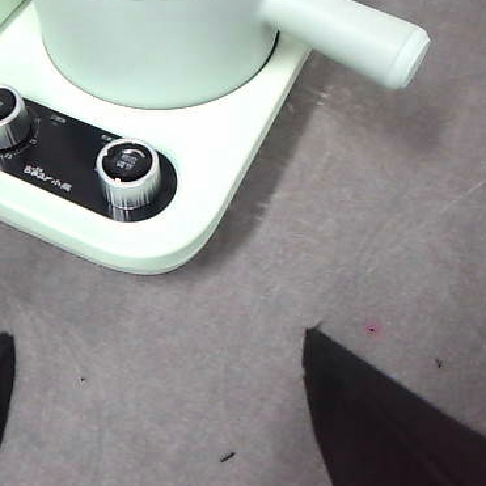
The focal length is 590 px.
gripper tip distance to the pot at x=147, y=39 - 21.5 centimetres
